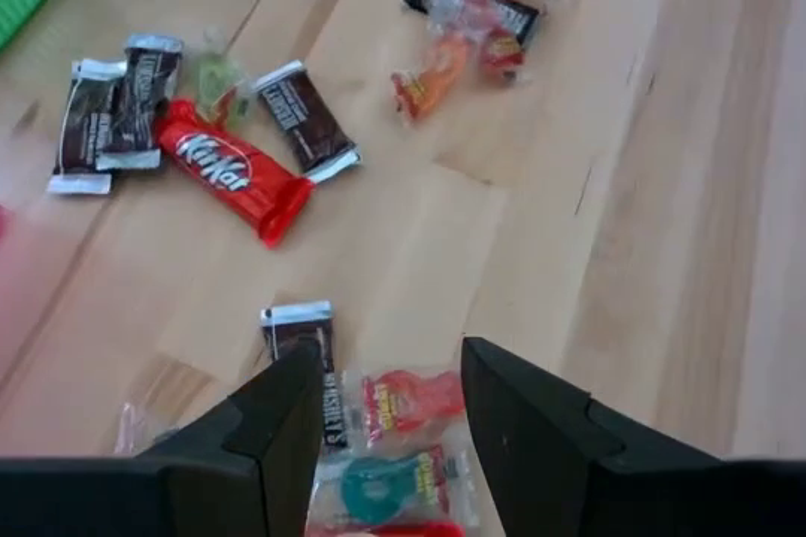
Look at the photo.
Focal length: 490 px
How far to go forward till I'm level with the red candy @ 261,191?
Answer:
0.139 metres
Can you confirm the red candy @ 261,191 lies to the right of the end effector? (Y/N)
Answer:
N
